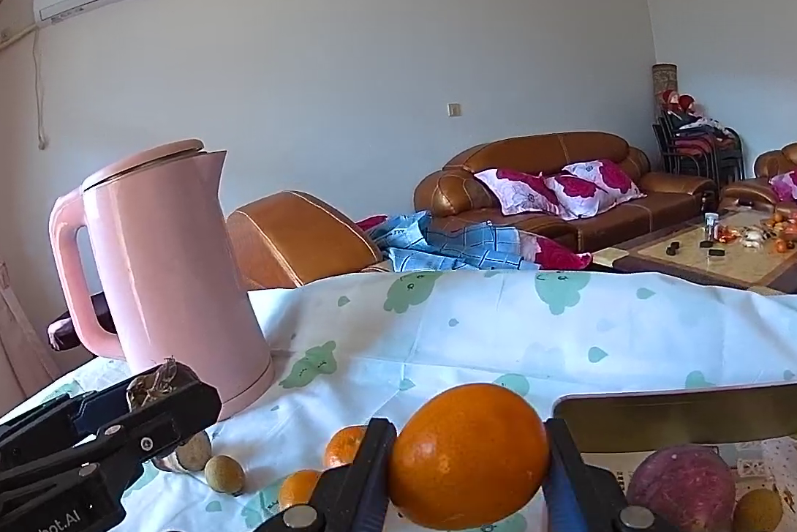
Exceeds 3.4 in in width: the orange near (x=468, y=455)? Nope
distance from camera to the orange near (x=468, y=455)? Looks like 95 mm.
